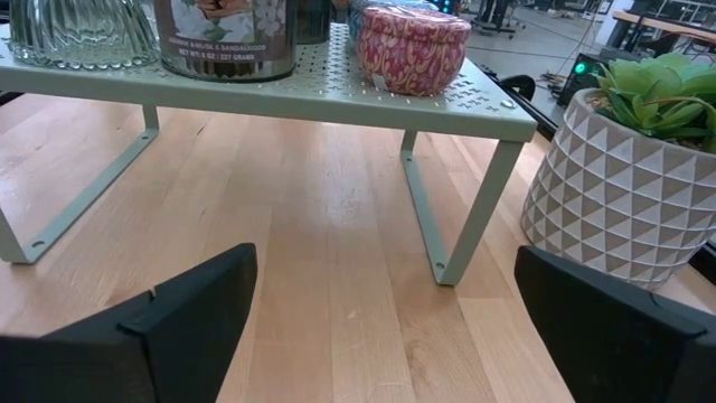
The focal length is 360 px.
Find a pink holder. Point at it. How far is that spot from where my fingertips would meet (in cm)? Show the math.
Where the fingertips would meet: pixel (393, 264), depth ≈ 10.9 cm
Pink holder: pixel (411, 46), depth ≈ 18.6 cm
Forward = object depth - fingertip depth = 18.6 - 10.9 = 7.7 cm
Right of the fingertips ≈ 1.7 cm
Down from the fingertips ≈ -9.9 cm
Total distance = sqrt(forward^2 + right^2 + down^2) = sqrt(7.7^2 + 1.7^2 + (-9.9)^2) = 12.7 cm
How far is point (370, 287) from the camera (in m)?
0.262
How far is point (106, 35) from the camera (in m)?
0.196
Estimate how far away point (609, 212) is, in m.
0.261
